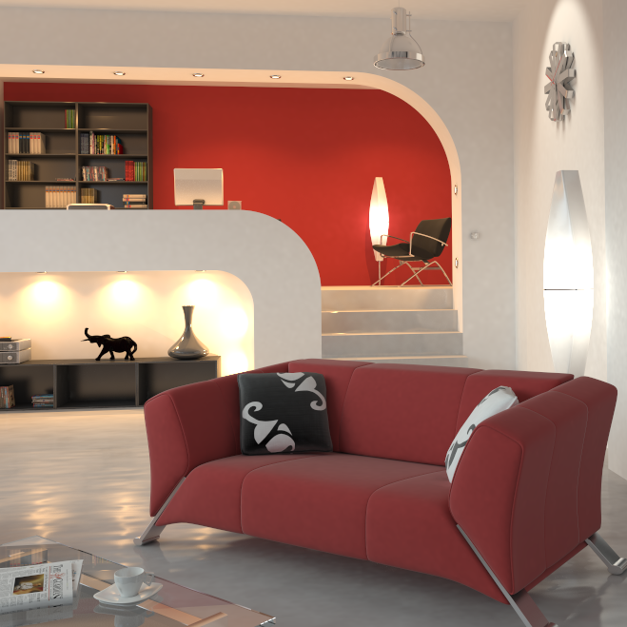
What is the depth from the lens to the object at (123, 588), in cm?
228.7
